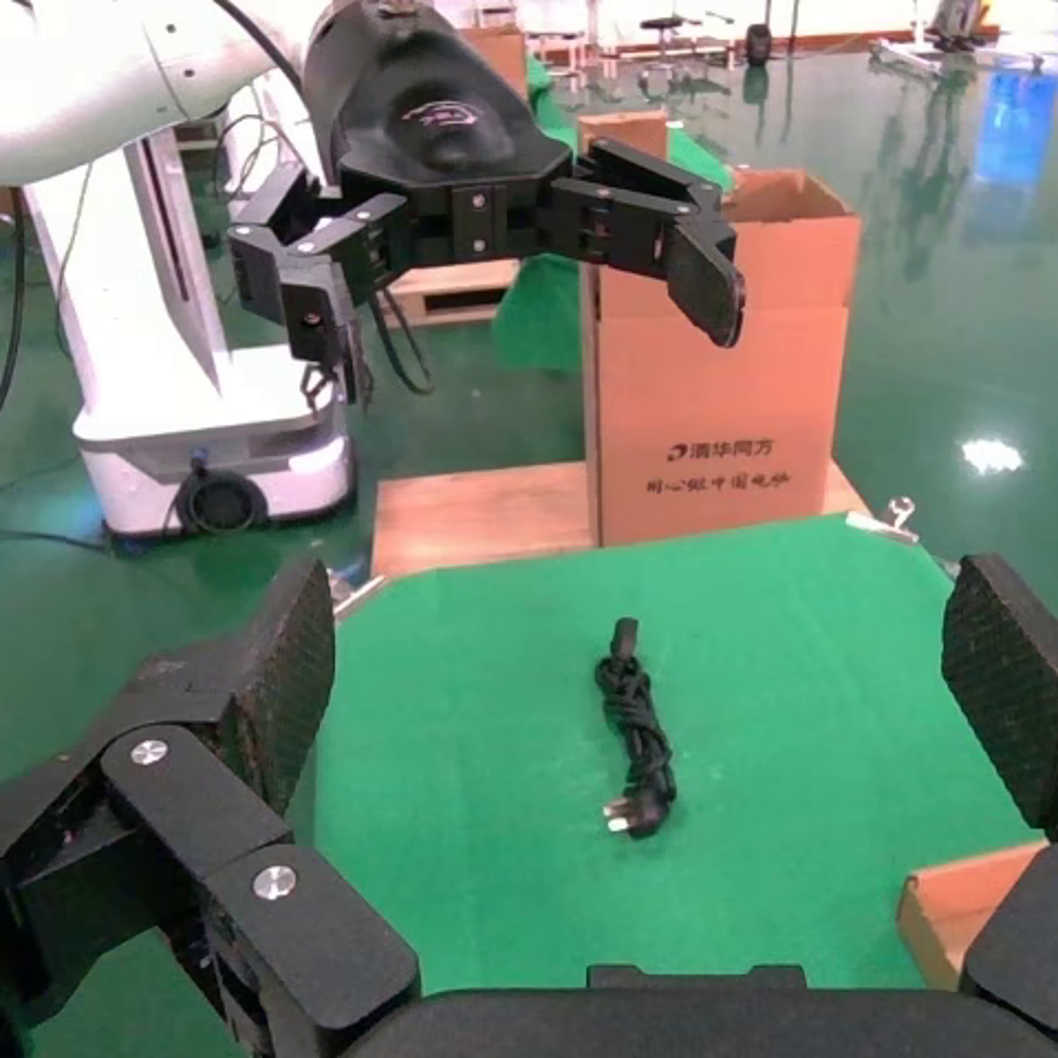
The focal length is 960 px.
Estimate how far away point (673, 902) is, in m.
0.635
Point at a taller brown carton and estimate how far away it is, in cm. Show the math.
Position in the image: (717, 417)
Opposite edges: (592, 361), (843, 351)
Size in pixels = sqrt((843 - 592)^2 + (361 - 351)^2) = 251 px
Real size: about 37.7 cm
Depth = focal length * real size / size in pixels = 960 * 37.7 / 251 = 144.2 cm
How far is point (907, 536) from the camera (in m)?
0.960
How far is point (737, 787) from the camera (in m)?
0.712
